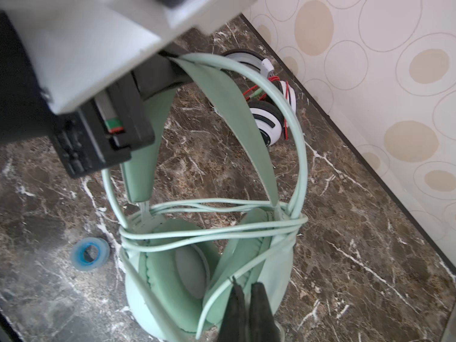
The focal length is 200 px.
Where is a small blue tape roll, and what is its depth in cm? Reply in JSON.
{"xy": [84, 265], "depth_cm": 32.4}
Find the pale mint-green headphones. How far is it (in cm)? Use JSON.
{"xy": [155, 236], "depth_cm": 17.6}
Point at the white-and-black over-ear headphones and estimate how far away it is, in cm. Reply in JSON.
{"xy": [269, 118], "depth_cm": 38.6}
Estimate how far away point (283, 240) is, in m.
0.165
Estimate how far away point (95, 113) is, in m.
0.085
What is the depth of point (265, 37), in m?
0.579
